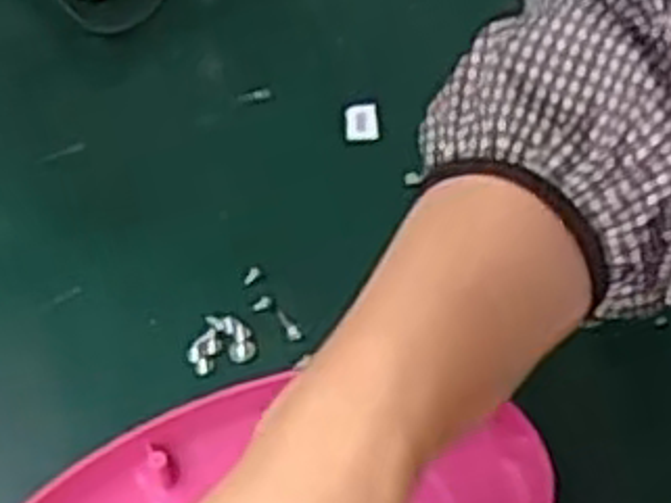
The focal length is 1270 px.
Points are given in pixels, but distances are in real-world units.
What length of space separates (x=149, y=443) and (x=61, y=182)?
184mm

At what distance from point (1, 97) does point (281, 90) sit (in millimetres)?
134

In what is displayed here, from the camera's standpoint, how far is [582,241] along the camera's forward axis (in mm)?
373

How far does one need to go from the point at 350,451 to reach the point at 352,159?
0.28 metres

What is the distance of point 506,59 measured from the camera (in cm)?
37.4

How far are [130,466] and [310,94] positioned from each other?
0.24 metres

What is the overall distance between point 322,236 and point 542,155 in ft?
0.59

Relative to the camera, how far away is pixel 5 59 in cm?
62.4

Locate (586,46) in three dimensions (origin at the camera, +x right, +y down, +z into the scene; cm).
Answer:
(6.9, -5.7, 37.0)

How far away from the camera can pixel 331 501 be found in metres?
0.29

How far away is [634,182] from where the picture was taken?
0.36m

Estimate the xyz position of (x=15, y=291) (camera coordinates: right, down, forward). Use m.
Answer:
(-0.136, 0.017, 0.527)

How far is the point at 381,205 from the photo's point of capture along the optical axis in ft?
1.79

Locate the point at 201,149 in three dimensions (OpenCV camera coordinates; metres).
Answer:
(-0.060, -0.046, 0.567)

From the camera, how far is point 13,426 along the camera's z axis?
0.48 m

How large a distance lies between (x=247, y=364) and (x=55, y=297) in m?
0.09

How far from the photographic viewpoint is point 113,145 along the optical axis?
0.57 m

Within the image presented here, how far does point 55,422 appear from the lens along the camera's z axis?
0.48 meters
